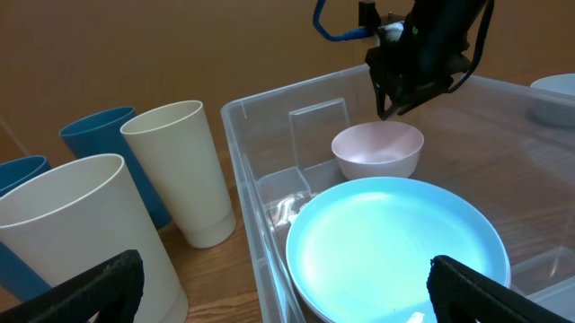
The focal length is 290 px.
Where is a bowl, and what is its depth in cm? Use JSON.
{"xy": [375, 148], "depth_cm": 42.8}
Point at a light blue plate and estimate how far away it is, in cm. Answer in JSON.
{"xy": [380, 223], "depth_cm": 31.7}
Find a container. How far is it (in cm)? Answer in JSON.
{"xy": [527, 187], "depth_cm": 33.5}
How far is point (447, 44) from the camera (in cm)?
27.2
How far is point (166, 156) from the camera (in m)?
0.293
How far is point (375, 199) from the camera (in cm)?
34.1
